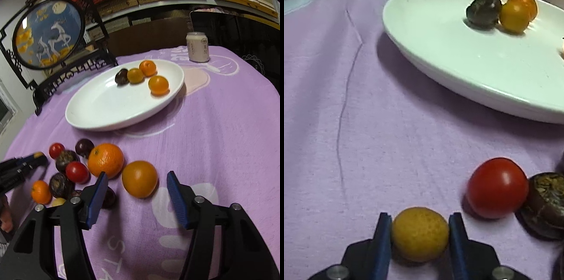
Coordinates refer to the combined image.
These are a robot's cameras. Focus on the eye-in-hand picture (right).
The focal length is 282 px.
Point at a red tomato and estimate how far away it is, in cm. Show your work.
Position in the image: (497, 186)
Edge pixels: (471, 214), (519, 166)
Apparent span = sqrt((519 - 471)^2 + (214 - 166)^2) = 68 px
Real span ≈ 3.4 cm
Distance from the camera = focal length * real span / apparent span = 282 * 3.4 / 68 = 14.1 cm
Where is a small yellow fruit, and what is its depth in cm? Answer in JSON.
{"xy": [420, 234], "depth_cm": 11.0}
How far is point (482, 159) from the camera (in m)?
0.17
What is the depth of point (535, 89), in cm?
22.0
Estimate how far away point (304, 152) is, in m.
0.16
